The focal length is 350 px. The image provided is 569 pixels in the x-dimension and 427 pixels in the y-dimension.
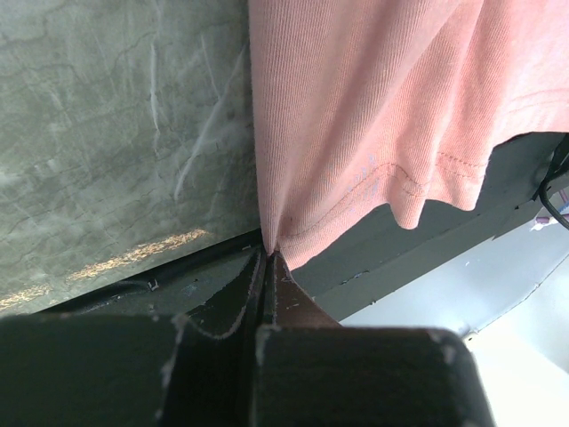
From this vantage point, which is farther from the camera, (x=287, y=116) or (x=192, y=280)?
(x=192, y=280)

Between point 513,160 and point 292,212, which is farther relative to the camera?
point 513,160

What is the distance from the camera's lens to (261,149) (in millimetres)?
117

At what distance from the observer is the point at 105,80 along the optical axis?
3.35 inches

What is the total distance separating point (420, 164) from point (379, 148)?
0.020m

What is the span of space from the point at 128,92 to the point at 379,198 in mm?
124

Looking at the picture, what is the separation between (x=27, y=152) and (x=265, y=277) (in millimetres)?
73

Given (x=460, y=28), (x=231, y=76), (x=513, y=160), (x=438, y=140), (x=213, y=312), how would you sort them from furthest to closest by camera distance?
(x=513, y=160) > (x=438, y=140) > (x=460, y=28) > (x=231, y=76) > (x=213, y=312)

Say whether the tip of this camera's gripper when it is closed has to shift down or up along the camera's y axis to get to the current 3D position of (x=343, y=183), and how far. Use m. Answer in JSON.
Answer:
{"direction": "up", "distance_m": 0.031}

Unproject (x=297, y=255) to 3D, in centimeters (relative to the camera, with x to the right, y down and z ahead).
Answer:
(0.6, 1.8, 15.6)

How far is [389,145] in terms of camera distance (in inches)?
6.09

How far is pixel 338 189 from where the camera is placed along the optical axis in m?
0.144

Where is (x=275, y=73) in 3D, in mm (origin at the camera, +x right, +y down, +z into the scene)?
(-2, -41, 101)

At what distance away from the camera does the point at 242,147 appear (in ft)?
0.390

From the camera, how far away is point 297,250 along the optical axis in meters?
0.154

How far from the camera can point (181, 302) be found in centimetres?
15.3

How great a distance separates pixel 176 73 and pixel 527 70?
16.5cm

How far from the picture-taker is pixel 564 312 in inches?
31.13

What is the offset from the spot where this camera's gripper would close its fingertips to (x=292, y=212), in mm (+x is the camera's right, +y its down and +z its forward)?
(10, -19, -6)

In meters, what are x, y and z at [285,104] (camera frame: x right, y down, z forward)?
(0.001, -0.035, 0.108)

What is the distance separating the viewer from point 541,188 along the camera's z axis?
272mm

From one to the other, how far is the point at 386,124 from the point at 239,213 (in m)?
0.072

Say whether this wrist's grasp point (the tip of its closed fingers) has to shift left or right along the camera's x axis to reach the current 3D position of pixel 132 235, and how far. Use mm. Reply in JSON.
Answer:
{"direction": "left", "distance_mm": 46}

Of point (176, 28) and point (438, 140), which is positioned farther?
point (438, 140)

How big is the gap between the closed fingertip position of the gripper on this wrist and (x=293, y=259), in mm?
14

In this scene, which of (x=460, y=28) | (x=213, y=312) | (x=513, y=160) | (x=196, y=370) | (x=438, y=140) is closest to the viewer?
(x=196, y=370)

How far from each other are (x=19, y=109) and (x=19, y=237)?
0.128 feet
